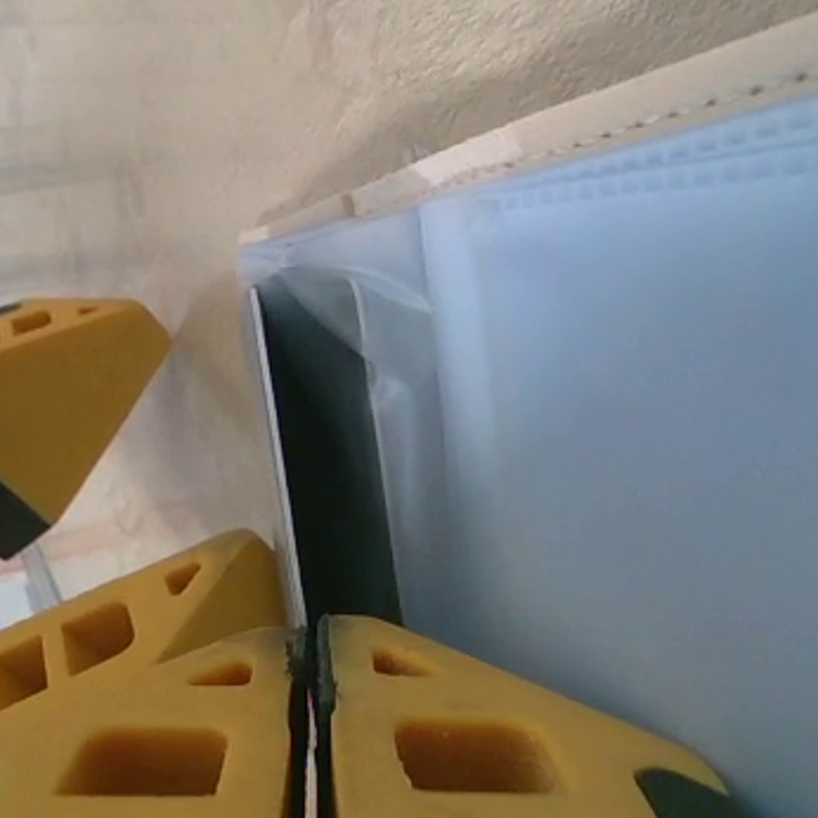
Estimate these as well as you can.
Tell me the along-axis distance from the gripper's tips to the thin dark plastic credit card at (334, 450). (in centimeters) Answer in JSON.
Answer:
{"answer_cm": 4.7}
